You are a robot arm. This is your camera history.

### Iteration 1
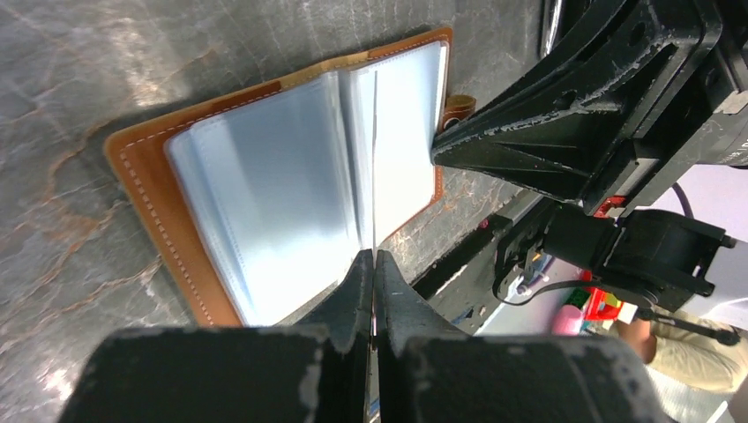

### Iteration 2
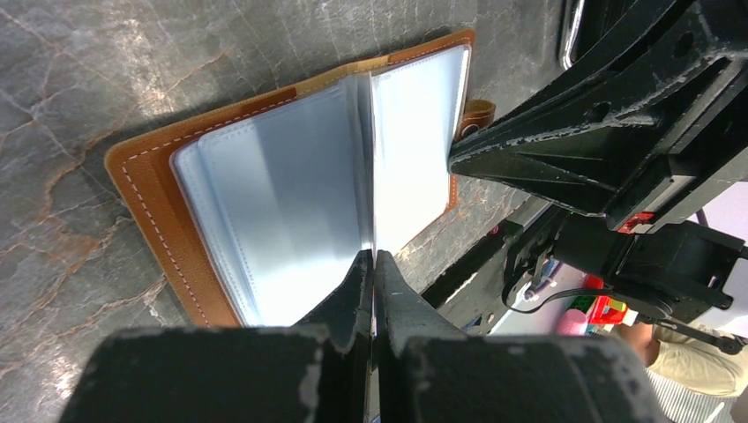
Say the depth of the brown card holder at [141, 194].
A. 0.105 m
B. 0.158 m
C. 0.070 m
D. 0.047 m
A.
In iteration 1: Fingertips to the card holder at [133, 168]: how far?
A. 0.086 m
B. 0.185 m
A.
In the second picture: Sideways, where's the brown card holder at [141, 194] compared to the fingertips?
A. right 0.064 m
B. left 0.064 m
B.
